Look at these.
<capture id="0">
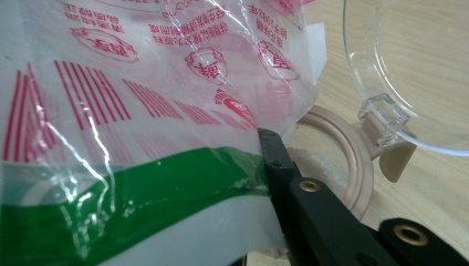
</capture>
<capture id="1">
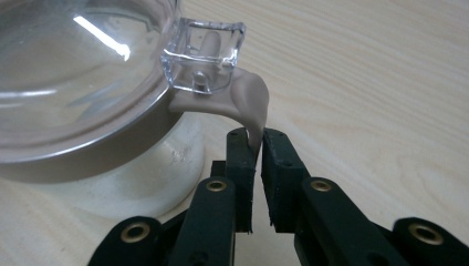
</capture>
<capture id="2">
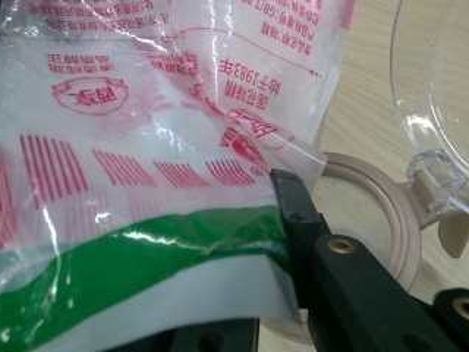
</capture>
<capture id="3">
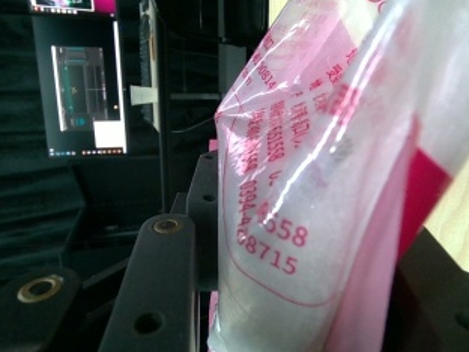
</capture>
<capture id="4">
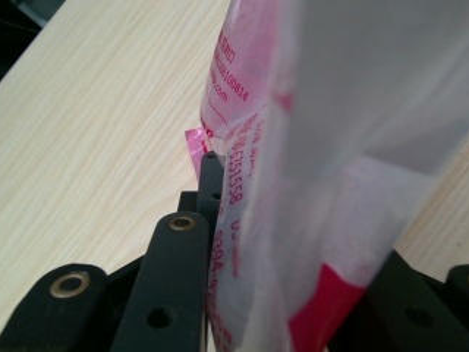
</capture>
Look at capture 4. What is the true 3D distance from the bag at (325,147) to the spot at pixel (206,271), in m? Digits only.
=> 0.033
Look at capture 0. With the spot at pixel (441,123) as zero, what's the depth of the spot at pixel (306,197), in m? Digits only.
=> -0.131
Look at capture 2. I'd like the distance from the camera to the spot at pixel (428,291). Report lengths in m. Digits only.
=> 0.182
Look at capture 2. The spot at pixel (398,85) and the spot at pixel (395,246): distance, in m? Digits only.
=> 0.059
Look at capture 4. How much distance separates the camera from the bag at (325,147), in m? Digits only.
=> 0.057
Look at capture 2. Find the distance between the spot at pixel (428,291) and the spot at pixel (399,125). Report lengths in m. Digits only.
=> 0.130
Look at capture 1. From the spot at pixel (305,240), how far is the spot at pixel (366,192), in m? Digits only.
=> 0.104
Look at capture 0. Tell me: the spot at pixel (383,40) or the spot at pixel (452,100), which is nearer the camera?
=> spot at pixel (452,100)
